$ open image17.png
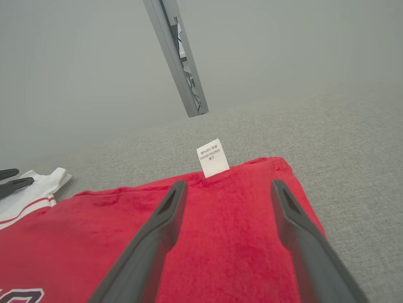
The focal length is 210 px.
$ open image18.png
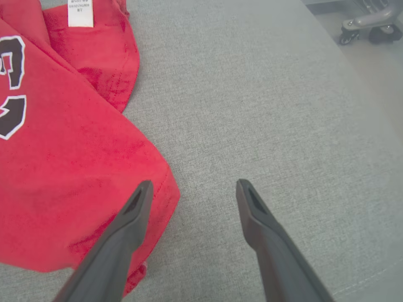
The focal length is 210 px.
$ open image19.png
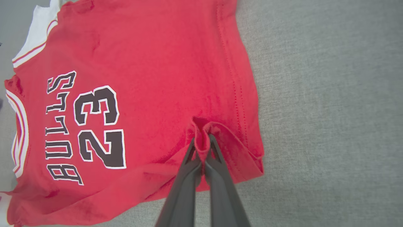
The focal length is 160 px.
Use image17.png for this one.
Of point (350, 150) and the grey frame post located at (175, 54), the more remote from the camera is the grey frame post located at (175, 54).
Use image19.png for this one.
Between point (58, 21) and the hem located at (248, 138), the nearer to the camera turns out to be the hem located at (248, 138).
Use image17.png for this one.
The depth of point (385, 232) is 12.8 centimetres.
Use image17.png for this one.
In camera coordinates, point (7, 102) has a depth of 66.2 centimetres.
